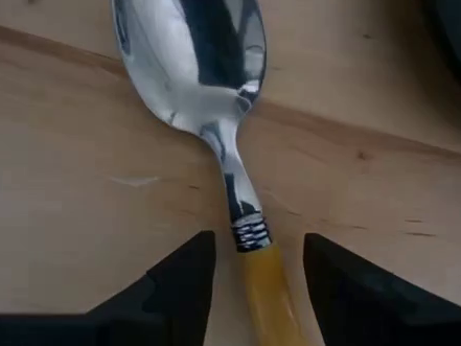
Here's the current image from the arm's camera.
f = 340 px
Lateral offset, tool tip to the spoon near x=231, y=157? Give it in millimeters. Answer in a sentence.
The left/right gap between the gripper fingers and the spoon near x=231, y=157 measures 10 millimetres to the left.
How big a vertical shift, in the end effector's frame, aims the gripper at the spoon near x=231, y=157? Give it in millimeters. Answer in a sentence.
In the gripper frame, the vertical correction needed to align with the spoon near x=231, y=157 is 30 millimetres up.
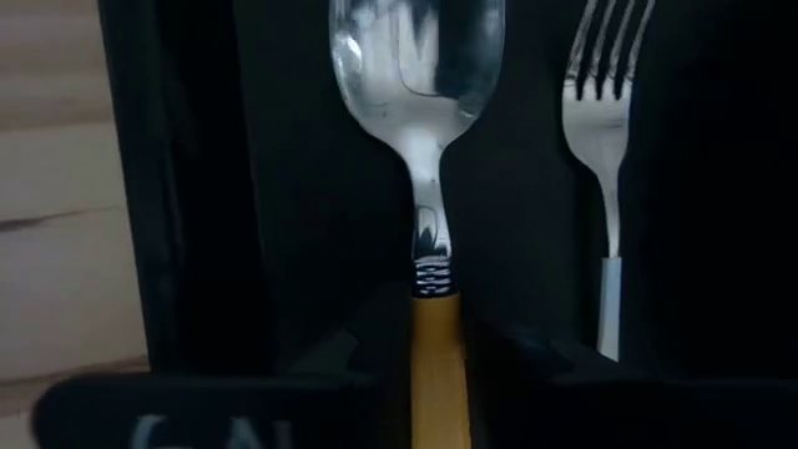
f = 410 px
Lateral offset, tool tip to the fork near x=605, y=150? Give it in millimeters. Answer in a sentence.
The left/right gap between the gripper fingers and the fork near x=605, y=150 measures 47 millimetres to the right.
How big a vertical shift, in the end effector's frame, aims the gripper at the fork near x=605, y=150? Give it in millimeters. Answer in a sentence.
In the gripper frame, the vertical correction needed to align with the fork near x=605, y=150 is 38 millimetres up.
